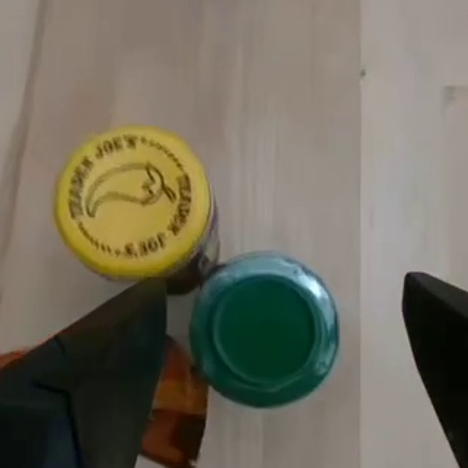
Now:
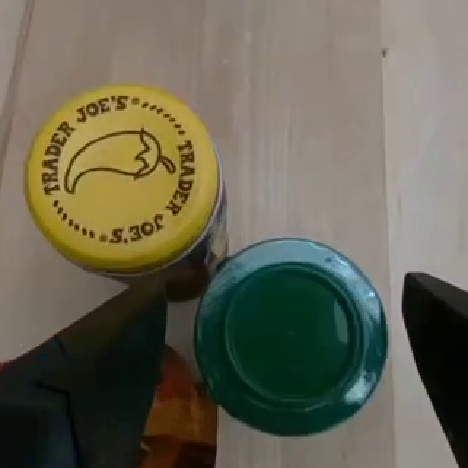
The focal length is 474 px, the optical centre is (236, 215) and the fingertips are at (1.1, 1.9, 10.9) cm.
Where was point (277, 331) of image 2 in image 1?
[255, 328]
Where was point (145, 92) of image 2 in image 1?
[150, 131]
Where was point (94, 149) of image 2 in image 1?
[110, 181]
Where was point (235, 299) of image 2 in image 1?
[222, 303]
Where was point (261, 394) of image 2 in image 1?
[243, 377]
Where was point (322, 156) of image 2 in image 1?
[305, 166]
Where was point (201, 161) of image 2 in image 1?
[196, 189]
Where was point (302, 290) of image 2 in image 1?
[275, 296]
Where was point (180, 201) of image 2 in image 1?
[178, 224]
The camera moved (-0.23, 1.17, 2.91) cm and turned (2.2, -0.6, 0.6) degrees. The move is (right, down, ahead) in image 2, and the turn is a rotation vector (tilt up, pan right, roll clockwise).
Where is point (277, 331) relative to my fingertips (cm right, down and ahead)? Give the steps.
Match in image 1: (255, 328)
Lens distortion: small
Without the rotation = (255, 328) rotated by (-2.2, 0.6, -0.6) degrees = (261, 347)
Disparity in x = 261 − 277 = -16 px
Pixels from centre = 261 − 236 = 25 px
Depth = (focal length × move right − pixels from centre × move ahead) / disparity = (474 × (-0.23) − 25 × 2.91) / (-16) = (-109.02 − 72.75) / (-16) = -181.77 / (-16) = 11.4 cm
Right of the camera = (x − centre x) × depth / focal length = (277 − 236) × 11.4 / 474 = 1.0 cm
Down from the camera = (y − centre y) × depth / focal length = (331 − 215) × 11.4 / 474 = 2.8 cm
Offset = (right, down, depth) − fingertips = (1.0, 2.8, 11.4) − (1.1, 1.9, 10.9) = (-0.1, 0.9, 0.5) cm
Between the fingers? maybe
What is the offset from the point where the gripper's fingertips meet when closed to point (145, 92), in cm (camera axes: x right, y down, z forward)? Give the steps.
Match in image 1: (150, 131)
Lens distortion: small
Without the rotation = (150, 131) rotated by (-2.2, 0.6, -0.6) degrees = (155, 151)
Disparity in y = 151 − 92 = 59 px
Pixels from centre = 151 − 215 = -64 px
Depth = (focal length × move down − pixels from centre × move ahead) / disparity = (474 × 1.17 − (-64) × 2.91) / 59 = (554.58 − (-186.24)) / 59 = 740.82 / 59 = 12.6 cm
Right of the camera = (x − centre x) × depth / focal length = (145 − 236) × 12.6 / 474 = -2.4 cm
Down from the camera = (y − centre y) × depth / focal length = (92 − 215) × 12.6 / 474 = -3.3 cm
Offset = (right, down, depth) − fingertips = (-2.4, -3.3, 12.6) − (1.1, 1.9, 10.9) = (-3.5, -5.2, 1.7) cm
Between the fingers? no
